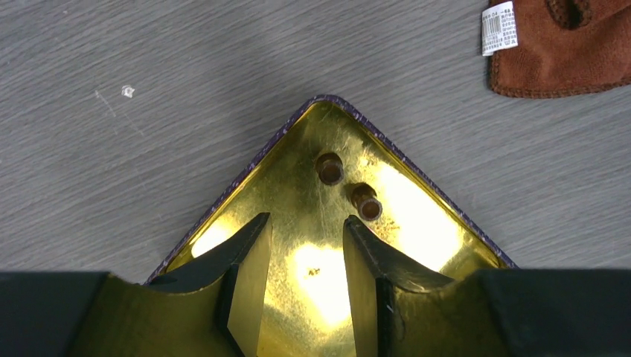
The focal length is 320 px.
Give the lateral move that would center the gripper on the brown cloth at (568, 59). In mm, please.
153 mm to the right, roughly.

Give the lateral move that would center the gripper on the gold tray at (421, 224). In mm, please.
75 mm to the right, roughly.

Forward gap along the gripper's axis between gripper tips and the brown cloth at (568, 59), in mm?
It's 91 mm.

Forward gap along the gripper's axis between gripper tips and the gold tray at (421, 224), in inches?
Roughly 1.2 in.

